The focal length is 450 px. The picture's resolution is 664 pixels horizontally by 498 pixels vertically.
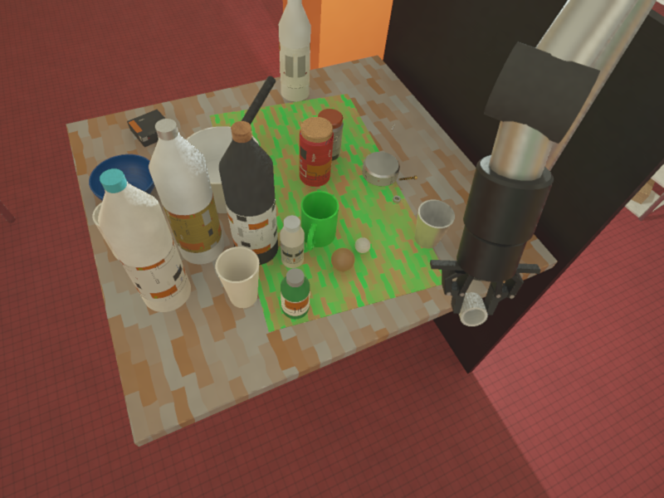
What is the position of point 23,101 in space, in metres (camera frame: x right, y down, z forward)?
(-1.494, -0.714, 2.181)

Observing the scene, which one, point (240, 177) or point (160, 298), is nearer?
point (240, 177)

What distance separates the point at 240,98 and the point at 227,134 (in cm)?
24.3

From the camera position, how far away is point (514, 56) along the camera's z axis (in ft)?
1.175

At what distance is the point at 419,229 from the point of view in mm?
911

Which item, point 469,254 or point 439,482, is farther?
point 439,482

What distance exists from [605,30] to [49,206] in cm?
201.3

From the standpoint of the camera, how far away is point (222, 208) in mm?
956

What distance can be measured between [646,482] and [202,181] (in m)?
1.574

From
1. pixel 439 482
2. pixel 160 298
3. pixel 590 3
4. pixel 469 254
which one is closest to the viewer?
pixel 590 3

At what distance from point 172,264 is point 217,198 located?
223 millimetres

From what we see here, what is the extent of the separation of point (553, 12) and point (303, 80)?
583 mm

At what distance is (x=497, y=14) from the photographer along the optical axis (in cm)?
92.4

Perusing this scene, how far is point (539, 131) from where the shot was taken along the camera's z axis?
1.230ft

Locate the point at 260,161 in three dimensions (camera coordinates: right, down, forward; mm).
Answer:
(-112, -137, 704)

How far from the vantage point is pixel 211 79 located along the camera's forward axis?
2.371m

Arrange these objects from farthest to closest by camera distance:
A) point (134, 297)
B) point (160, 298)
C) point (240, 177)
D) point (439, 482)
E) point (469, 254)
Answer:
point (439, 482) → point (134, 297) → point (160, 298) → point (240, 177) → point (469, 254)

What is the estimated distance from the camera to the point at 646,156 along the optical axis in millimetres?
737

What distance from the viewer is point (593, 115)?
2.626 ft

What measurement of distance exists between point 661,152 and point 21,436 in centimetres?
173.3

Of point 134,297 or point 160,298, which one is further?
point 134,297

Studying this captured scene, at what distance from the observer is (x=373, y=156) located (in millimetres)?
1047

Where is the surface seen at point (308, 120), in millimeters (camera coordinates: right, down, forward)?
(-49, -266, 933)
